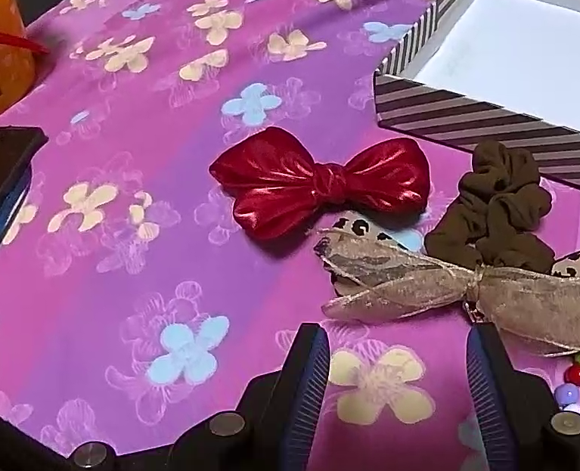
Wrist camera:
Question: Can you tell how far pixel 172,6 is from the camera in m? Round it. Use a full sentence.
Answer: Pixel 172,6 appears at a camera distance of 0.43 meters.

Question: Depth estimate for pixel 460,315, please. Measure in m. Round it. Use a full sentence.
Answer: The camera sees pixel 460,315 at a depth of 0.19 meters.

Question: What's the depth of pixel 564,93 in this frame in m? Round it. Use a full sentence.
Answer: The range from the camera to pixel 564,93 is 0.25 meters.

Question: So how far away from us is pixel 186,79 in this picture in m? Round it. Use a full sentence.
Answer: Measured from the camera, pixel 186,79 is 0.32 meters away.

